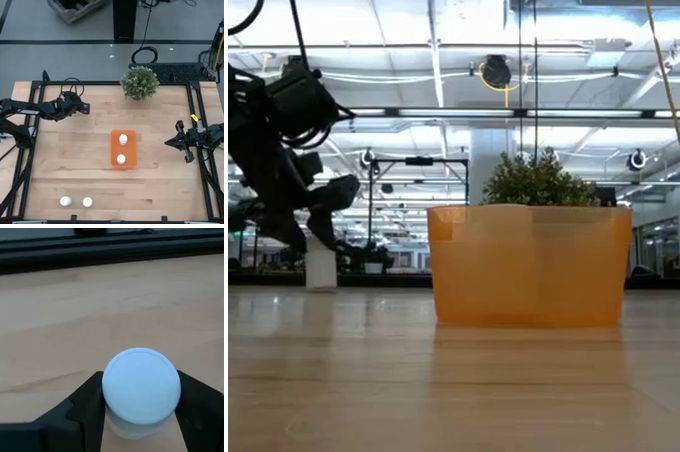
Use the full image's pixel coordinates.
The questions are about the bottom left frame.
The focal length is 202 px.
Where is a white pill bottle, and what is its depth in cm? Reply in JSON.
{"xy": [140, 384], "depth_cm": 8.4}
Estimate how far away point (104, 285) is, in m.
0.207
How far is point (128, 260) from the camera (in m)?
0.227
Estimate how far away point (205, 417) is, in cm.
7.0
